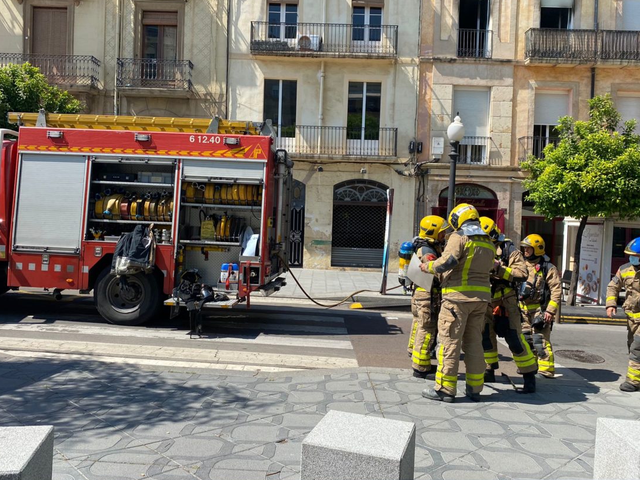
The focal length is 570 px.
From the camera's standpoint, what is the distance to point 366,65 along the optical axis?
65.2 ft

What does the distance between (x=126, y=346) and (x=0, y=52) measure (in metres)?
17.0

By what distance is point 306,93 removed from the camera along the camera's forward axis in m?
19.9

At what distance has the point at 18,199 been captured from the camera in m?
8.66

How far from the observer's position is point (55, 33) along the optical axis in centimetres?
1981

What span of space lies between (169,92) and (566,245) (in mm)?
13403

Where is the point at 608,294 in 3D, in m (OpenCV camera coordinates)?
(3.44, 0.65, 6.92)

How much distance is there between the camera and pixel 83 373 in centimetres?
585

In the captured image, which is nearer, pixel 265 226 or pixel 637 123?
pixel 265 226

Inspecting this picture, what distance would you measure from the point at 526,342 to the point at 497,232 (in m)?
1.25

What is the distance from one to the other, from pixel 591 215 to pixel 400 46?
960 centimetres

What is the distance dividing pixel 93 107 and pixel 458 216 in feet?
58.1

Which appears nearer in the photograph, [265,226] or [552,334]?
[265,226]

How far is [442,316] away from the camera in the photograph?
5.54m

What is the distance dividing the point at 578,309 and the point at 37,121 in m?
11.5

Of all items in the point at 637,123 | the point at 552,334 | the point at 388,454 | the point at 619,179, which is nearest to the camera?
the point at 388,454

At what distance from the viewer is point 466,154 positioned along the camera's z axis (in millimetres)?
19820

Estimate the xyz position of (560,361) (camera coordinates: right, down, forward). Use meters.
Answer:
(3.31, 1.67, 7.98)

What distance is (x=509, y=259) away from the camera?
21.8 ft

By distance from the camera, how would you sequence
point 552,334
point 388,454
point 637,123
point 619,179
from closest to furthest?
point 388,454
point 552,334
point 619,179
point 637,123

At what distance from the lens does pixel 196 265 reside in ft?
29.2

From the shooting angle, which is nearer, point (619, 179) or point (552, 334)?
point (552, 334)

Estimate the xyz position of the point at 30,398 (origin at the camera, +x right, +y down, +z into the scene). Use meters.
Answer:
(-2.54, 1.39, 5.00)
